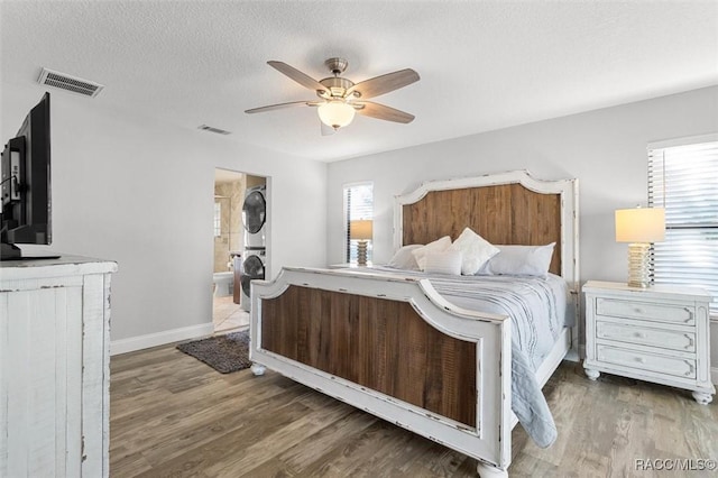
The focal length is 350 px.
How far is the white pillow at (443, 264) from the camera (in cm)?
349.4
